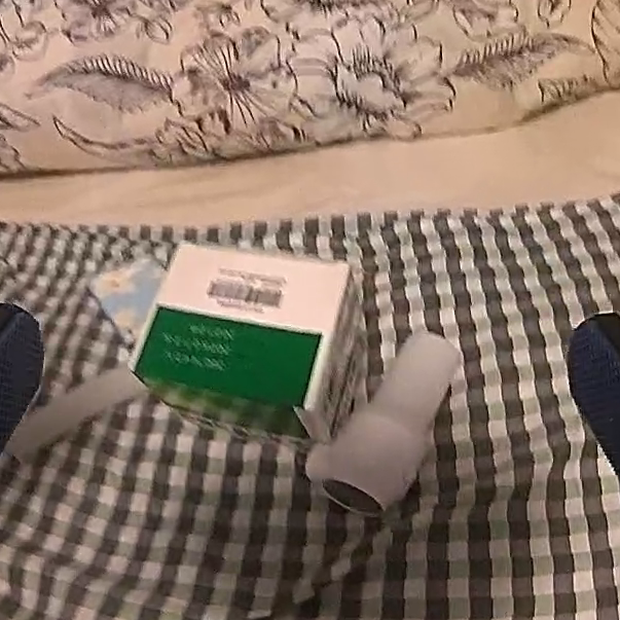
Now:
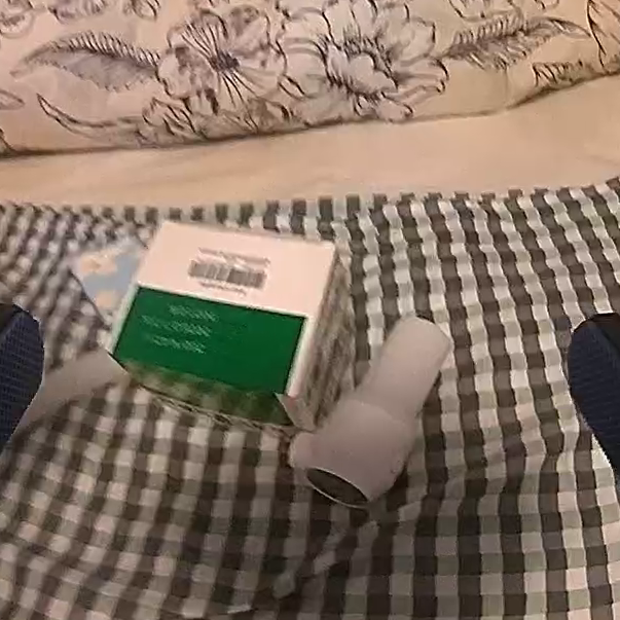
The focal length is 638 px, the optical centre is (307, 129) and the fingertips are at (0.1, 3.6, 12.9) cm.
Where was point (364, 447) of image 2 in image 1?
[377, 458]
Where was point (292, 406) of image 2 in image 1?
[309, 420]
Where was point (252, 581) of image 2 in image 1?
[271, 587]
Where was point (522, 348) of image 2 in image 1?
[530, 360]
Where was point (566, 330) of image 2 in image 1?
[570, 339]
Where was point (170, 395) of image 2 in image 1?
[189, 410]
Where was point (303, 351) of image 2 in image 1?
[320, 366]
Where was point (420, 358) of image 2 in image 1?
[431, 371]
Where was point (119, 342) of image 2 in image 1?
[141, 360]
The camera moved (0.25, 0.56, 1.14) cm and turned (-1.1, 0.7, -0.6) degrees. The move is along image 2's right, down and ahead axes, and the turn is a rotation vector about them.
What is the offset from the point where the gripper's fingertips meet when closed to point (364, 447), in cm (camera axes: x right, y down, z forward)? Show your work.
In image 1: (377, 458)
Lens distortion: too large to triangulate
Estimated depth ≈ 25.5 cm
Right of the camera ≈ 2.5 cm
Down from the camera ≈ 14.0 cm
From the fingertips = (right, down, depth) - fingertips = (2.5, 14.0, 25.5) - (0.1, 3.6, 12.9) = (2.4, 10.4, 12.6) cm
Between the fingers? no
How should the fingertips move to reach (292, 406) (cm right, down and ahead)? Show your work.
In image 1: (309, 420)
Lens distortion: too large to triangulate
Estimated depth ≈ 25.2 cm
Right of the camera ≈ -0.6 cm
Down from the camera ≈ 11.7 cm
From the fingertips = (right, down, depth) - fingertips = (-0.6, 11.7, 25.2) - (0.1, 3.6, 12.9) = (-0.7, 8.1, 12.3) cm
Between the fingers? no
